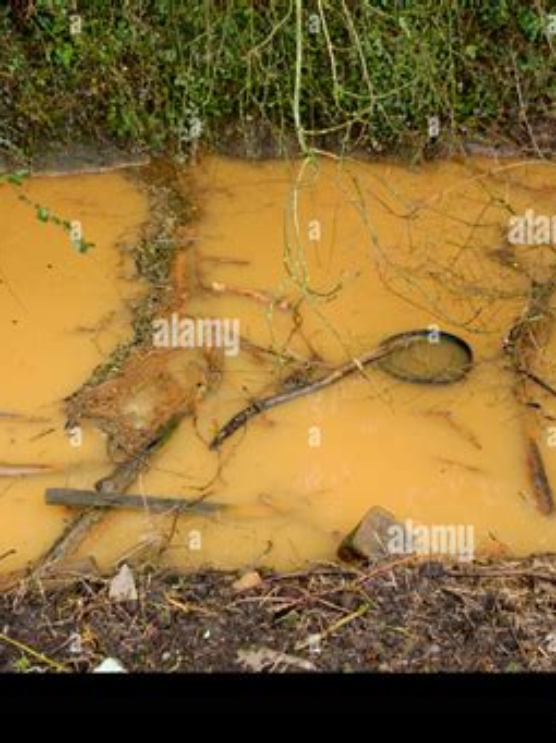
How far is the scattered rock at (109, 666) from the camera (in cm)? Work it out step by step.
Endpoints: (92, 668), (127, 668)
Actual size ~ 12.4 cm
Size in pixels = 127 - 92 = 35 px
Focal length ~ 1240 px
Distance from the camera = focal length * actual size / size in pixels = 1240 * 12.4 / 35 = 439.3 cm
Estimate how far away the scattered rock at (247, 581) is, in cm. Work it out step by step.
Endpoints: (232, 588), (260, 575)
Actual size ~ 12.1 cm
Size in pixels = sqrt((260 - 232)**2 + (588 - 575)**2) = 31 px
Distance from the camera = focal length * actual size / size in pixels = 1240 * 12.1 / 31 = 484.0 cm
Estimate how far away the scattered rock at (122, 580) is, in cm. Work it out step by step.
Endpoints: (124, 563), (124, 602)
Actual size ~ 14.8 cm
Size in pixels = 602 - 563 = 39 px
Distance from the camera = focal length * actual size / size in pixels = 1240 * 14.8 / 39 = 470.6 cm
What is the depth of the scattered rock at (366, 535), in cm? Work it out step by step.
Endpoints: (338, 547), (404, 547)
Actual size ~ 26.3 cm
Size in pixels = 404 - 338 = 66 px
Distance from the camera = focal length * actual size / size in pixels = 1240 * 26.3 / 66 = 494.1 cm
